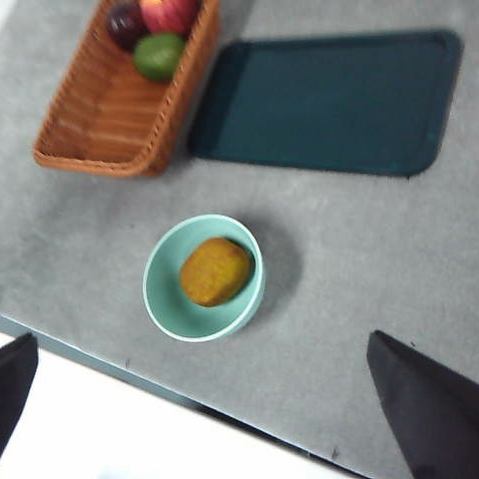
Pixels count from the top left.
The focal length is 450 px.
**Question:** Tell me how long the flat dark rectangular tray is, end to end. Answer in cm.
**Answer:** 27.1 centimeters

